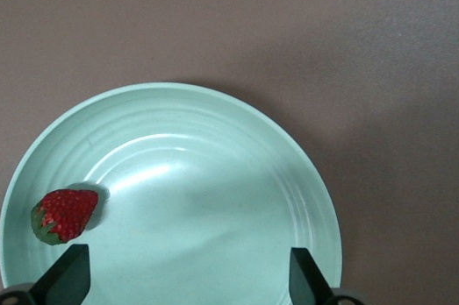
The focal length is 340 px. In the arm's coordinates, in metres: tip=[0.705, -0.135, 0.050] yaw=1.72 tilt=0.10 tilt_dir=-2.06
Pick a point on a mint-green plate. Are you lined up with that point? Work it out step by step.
Mint-green plate: pixel (215, 193)
Going straight down, the gripper lands at: (201, 234)
Gap right in the picture ≈ 0.009 m
Gap up in the picture ≈ 0.027 m
Picture right, in the arm's axes = (cos(yaw), sin(yaw)) = (cos(1.72), sin(1.72)) = (-0.149, 0.989)
Picture up, in the arm's axes = (-sin(yaw), cos(yaw)) = (-0.989, -0.149)
Move = gap right × picture right + gap up × picture up = 0.009 × (-0.149, 0.989) + 0.027 × (-0.989, -0.149) = (-0.028, 0.005) m
Target = tip + move = (0.705, -0.135) + (-0.028, 0.005) = (0.677, -0.130) m
Distance to move = √((-0.028)² + 0.005²) = 0.028 m
Lined up (within 0.02 m)? 0.028 ≥ 0.02, so no
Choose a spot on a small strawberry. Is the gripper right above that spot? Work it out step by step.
Small strawberry: pixel (61, 215)
Going straight down, the gripper lands at: (201, 234)
Gap right in the picture ≈ -0.077 m
Gap up in the picture ≈ 0.019 m
Picture right, in the arm's axes = (cos(yaw), sin(yaw)) = (cos(1.72), sin(1.72)) = (-0.149, 0.989)
Picture up, in the arm's axes = (-sin(yaw), cos(yaw)) = (-0.989, -0.149)
Move = gap right × picture right + gap up × picture up = -0.077 × (-0.149, 0.989) + 0.019 × (-0.989, -0.149) = (-0.007, -0.079) m
Target = tip + move = (0.705, -0.135) + (-0.007, -0.079) = (0.698, -0.214) m
Distance to move = √((-0.007)² + (-0.079)²) = 0.079 m
Lined up (within 0.02 m)? 0.079 ≥ 0.02, so no
